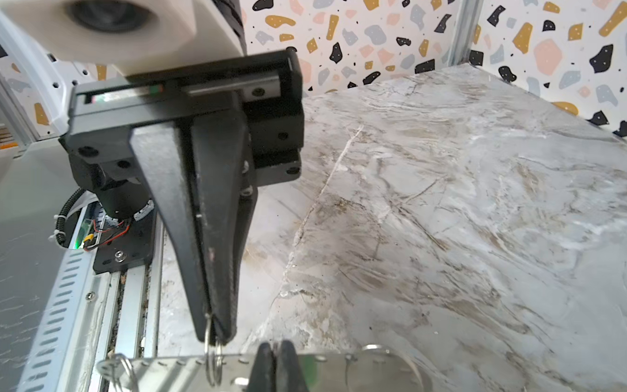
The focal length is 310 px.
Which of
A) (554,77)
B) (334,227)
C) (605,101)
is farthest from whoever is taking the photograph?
(554,77)

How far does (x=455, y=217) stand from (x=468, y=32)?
56.8cm

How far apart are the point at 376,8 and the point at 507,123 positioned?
358 mm

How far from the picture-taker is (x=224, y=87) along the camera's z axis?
131mm

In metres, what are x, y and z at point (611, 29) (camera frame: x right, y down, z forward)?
(0.472, -0.251, 0.553)

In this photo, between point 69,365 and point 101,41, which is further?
point 69,365

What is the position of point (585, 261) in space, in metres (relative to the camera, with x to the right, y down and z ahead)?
(0.290, 0.064, 0.381)

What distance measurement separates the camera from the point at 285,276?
363 mm

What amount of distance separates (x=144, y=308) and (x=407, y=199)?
357 millimetres

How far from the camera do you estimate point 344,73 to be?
30.31 inches

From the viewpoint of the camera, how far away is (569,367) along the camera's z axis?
0.302 m

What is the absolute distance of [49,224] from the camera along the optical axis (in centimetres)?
42.0

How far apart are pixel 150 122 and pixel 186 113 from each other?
1.5cm

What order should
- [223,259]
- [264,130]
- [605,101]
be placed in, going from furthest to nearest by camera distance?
[605,101]
[264,130]
[223,259]

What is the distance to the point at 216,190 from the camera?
115 mm

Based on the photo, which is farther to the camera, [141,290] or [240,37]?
[141,290]

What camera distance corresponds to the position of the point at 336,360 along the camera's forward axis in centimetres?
11.3

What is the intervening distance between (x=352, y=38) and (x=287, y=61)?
2.194ft

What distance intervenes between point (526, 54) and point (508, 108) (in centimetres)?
15.4

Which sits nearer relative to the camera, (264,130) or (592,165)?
(264,130)

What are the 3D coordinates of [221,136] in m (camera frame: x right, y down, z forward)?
(-0.036, -0.022, 0.117)

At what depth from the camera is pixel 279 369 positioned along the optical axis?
0.082 metres

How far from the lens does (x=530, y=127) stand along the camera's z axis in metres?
0.577
